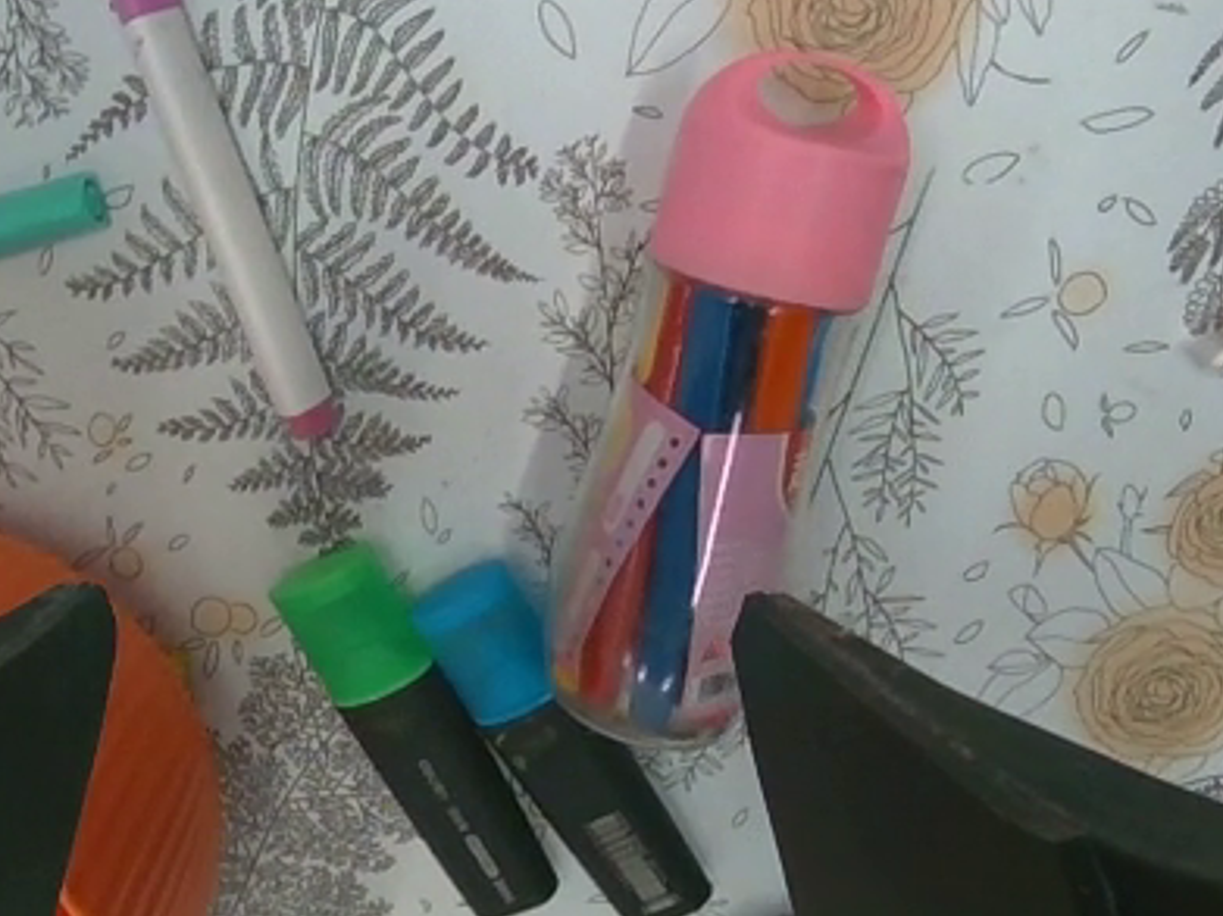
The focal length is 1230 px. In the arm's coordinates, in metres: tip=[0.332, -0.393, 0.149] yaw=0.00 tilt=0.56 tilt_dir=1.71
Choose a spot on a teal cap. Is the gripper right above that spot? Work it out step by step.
Teal cap: at (23, 220)
Spot straight below the gripper: (478, 361)
Gap right in the image ~ -0.096 m
Gap up in the image ~ 0.030 m
Image right, in the arm's axes = (cos(yaw), sin(yaw)) = (cos(0.00), sin(0.00)) = (1.000, 0.000)
Image up, in the arm's axes = (-sin(yaw), cos(yaw)) = (0.000, 1.000)
Move = gap right * image right + gap up * image up = -0.096 * (1.000, 0.000) + 0.030 * (0.000, 1.000) = (-0.096, 0.030) m
New position = tip + move = (0.332, -0.393) + (-0.096, 0.030) = (0.236, -0.363) m
Length of the move = sqrt((-0.096)**2 + 0.030**2) = 0.101 m
Lined up (within 0.02 m)? 0.101 >= 0.02, so no
